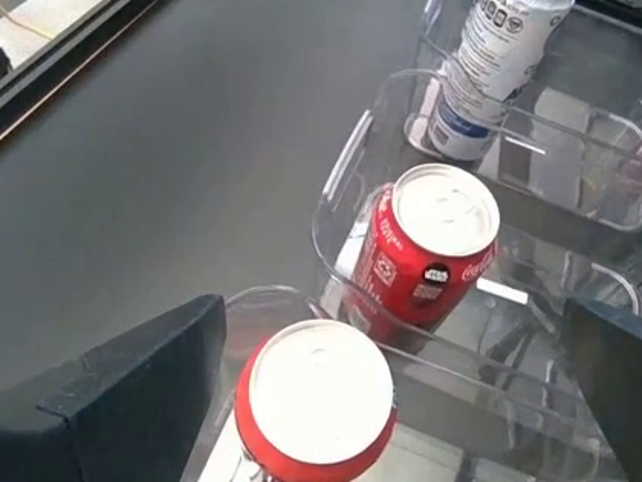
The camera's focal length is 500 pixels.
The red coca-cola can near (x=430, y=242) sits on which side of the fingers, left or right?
Right
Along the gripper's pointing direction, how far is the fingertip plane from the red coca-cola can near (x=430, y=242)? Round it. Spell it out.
Twelve centimetres
